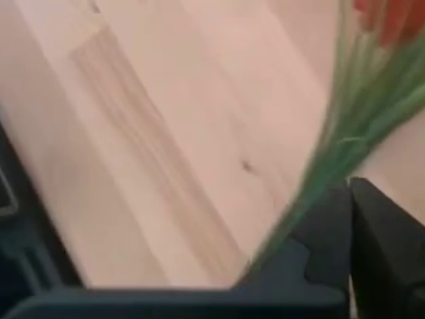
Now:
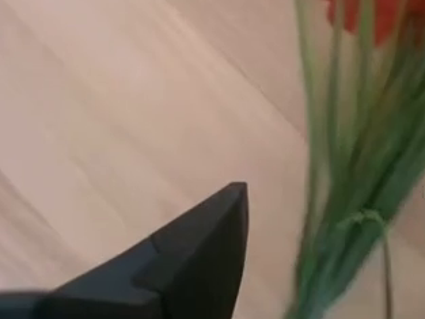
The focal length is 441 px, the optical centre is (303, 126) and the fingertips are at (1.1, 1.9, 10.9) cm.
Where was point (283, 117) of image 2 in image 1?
[316, 78]
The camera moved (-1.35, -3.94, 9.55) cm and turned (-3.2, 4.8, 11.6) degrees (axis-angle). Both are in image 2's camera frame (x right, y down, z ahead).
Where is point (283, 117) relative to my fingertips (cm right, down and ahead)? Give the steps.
Match in image 1: (316, 78)
Lens distortion: small
Without the rotation = (316, 78) rotated by (3.2, -4.8, -11.6) degrees = (267, 55)
Parallax in y = 55 - 117 = -62 px
Pixels from centre = 55 - 126 = -71 px
Depth = (focal length × move down - pixels from centre × move ahead) / parallax = (441 × (-3.94) - (-71) × 9.55) / (-62) = (-1737.54 - (-678.05)) / (-62) = -1059.49 / (-62) = 17.1 cm
Right of the camera = (x - centre x) × depth / focal length = (283 - 303) × 17.1 / 441 = -0.8 cm
Down from the camera = (y - centre y) × depth / focal length = (117 - 126) × 17.1 / 441 = -0.3 cm
From the fingertips = (right, down, depth) - fingertips = (-0.8, -0.3, 17.1) - (1.1, 1.9, 10.9) = (-1.9, -2.2, 6.2) cm
Between the fingers? no
